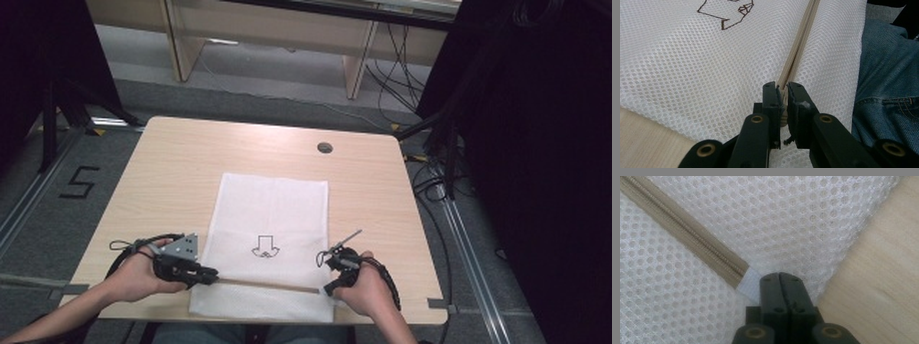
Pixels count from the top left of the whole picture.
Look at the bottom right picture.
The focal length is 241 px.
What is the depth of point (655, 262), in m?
0.093
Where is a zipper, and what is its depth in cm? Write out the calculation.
Position in the image: (661, 211)
Endpoints: (661, 224), (678, 204)
Apparent span = sqrt((678 - 661)^2 + (224 - 204)^2) = 26 px
True span: about 1.1 cm
Distance from the camera = focal length * true span / apparent span = 241 * 1.1 / 26 = 10.2 cm
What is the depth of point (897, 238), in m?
0.102
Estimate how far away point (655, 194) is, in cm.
10.0
